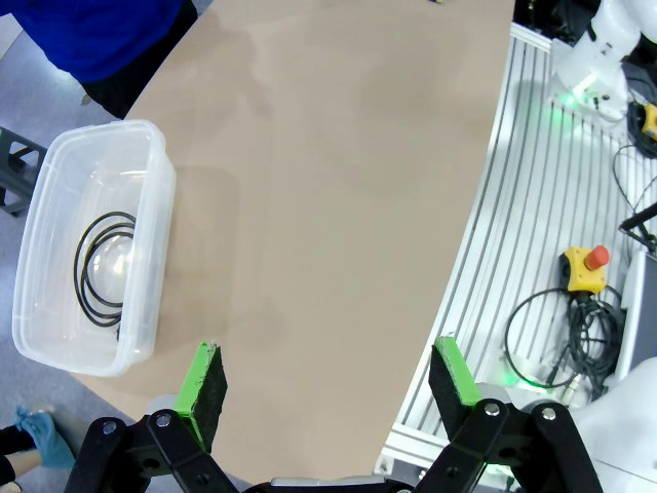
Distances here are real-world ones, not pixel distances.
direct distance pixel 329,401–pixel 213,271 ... 23.5cm
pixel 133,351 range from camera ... 39.0cm
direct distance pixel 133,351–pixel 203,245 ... 18.3cm
